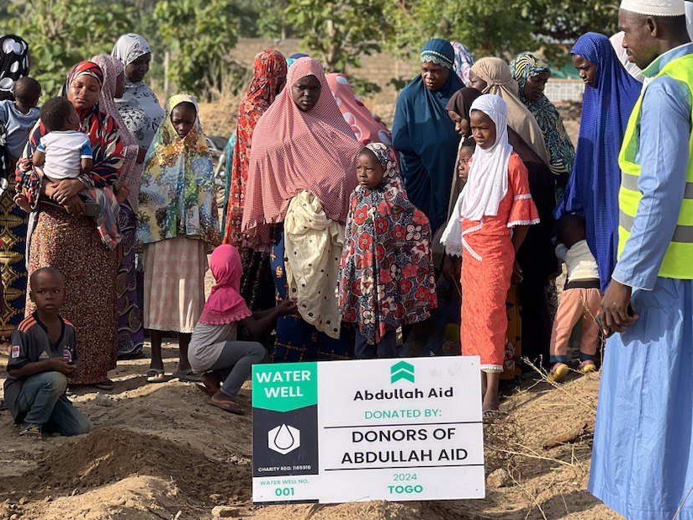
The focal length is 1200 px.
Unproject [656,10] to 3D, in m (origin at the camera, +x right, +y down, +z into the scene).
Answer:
(1.08, -0.87, 4.18)

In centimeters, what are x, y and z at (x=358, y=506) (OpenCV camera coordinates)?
(5, 102, 500)

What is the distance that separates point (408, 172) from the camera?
7.47 metres

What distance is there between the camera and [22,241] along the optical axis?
746 cm

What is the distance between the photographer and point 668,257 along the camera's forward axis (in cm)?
409

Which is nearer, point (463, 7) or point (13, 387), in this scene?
point (13, 387)

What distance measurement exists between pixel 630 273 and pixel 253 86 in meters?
3.87

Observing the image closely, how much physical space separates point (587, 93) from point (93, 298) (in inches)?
119

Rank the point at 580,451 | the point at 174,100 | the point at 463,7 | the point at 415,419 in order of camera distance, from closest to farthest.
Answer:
the point at 415,419 < the point at 580,451 < the point at 174,100 < the point at 463,7

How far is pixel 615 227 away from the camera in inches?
236

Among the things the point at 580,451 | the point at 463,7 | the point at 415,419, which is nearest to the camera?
the point at 415,419

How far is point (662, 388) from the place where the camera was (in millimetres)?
4079

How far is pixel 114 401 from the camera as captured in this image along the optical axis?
6739mm

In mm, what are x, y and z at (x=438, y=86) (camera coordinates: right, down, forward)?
(567, -1070, 7389)

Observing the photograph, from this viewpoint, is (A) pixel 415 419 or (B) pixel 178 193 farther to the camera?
(B) pixel 178 193

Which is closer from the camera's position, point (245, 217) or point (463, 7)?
point (245, 217)

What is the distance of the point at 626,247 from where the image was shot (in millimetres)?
4070

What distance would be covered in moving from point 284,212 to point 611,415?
318cm

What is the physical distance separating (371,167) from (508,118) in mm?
1033

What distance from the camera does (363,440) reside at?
481 cm

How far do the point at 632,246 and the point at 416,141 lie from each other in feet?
11.5

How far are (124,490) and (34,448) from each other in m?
0.93

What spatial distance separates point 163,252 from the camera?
7342 mm
